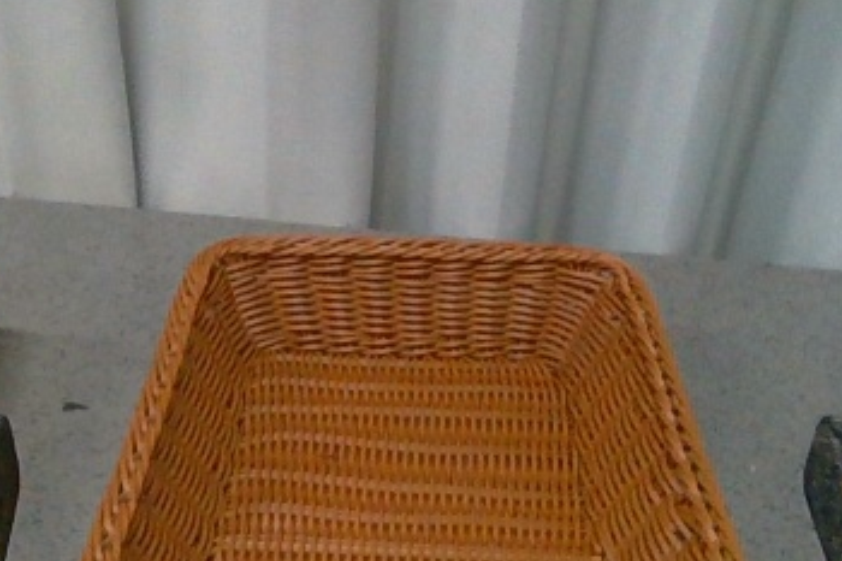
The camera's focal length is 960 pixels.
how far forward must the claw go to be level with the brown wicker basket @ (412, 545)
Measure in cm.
Approx. 22.0 cm.
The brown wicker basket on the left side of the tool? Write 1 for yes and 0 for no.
0
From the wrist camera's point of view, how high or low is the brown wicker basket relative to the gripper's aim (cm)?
26.4 cm down.
